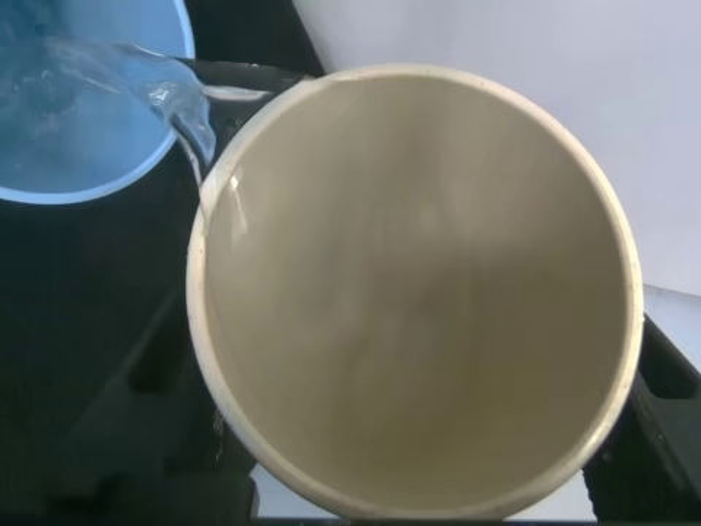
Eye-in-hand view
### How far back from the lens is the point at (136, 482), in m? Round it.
0.06

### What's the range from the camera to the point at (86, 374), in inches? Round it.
9

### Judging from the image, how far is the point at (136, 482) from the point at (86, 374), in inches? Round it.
8

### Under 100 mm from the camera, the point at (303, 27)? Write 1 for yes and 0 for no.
0

